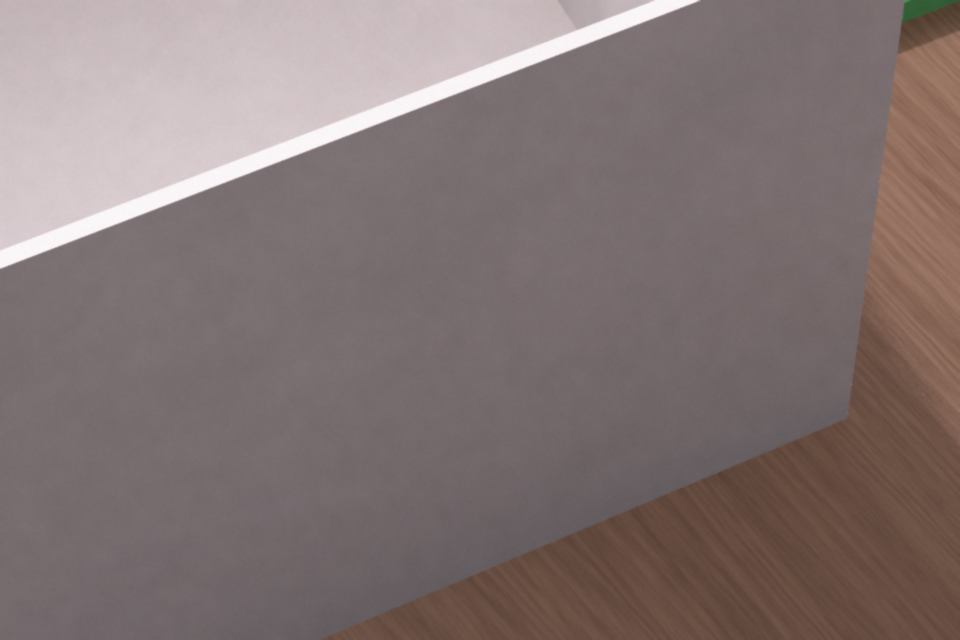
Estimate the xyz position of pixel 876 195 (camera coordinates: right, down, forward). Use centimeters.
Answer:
(10.7, -3.4, 103.8)

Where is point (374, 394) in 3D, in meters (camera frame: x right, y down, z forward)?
(-0.027, 0.019, 0.998)

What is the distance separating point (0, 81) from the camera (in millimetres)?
1197

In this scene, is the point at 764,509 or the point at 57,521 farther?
the point at 764,509

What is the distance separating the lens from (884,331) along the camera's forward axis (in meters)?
1.14

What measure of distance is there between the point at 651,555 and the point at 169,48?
237 mm

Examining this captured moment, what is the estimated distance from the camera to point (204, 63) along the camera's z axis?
120.1cm

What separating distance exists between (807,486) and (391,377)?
16.9 cm

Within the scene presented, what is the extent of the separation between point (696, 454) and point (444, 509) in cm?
8.4

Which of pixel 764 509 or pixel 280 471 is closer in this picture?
pixel 280 471

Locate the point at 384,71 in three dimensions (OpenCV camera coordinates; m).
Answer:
(-0.030, -0.078, 1.199)

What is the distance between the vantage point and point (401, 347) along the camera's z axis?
987 millimetres

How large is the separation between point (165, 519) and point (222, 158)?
0.21m

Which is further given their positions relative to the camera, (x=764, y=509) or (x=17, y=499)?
(x=764, y=509)

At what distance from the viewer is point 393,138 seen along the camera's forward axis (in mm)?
917

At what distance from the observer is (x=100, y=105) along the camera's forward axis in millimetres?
1191

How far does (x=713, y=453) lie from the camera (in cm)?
110.5

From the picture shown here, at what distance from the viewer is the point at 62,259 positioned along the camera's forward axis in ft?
2.93

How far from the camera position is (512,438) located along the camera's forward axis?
3.436ft

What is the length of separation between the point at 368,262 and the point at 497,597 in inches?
6.70

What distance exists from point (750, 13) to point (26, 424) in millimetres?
204
